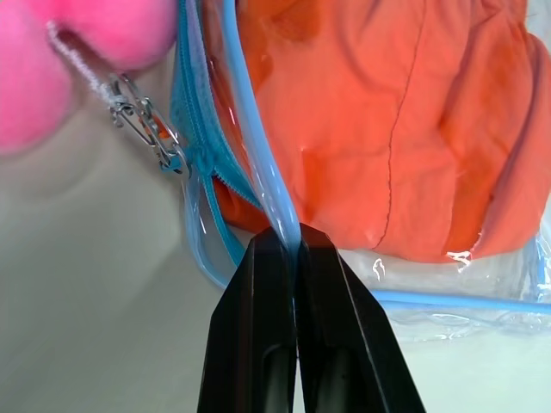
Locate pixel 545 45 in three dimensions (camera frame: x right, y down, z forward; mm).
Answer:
(151, -89, 185)

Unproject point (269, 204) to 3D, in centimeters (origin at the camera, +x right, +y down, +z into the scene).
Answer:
(0.0, 0.0, 8.3)

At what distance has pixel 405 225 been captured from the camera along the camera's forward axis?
14.4cm

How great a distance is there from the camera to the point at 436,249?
5.92 inches

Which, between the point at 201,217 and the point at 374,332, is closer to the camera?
the point at 374,332

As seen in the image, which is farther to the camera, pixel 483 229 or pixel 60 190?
pixel 483 229

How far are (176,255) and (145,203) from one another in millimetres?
22

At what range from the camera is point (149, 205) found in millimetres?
122

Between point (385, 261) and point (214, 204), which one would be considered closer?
point (214, 204)

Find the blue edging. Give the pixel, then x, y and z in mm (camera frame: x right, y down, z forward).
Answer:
(259, 181), at (-3, -6, 86)

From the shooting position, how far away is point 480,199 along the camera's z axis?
16.3cm

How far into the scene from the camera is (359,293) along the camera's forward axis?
0.067 m

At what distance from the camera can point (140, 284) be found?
115mm

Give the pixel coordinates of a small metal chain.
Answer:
[138, 116]

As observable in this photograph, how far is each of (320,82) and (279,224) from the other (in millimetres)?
70

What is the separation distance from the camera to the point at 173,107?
0.363ft

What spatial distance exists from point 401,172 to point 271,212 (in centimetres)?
8.6

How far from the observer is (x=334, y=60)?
0.425ft

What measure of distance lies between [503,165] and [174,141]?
0.157 metres
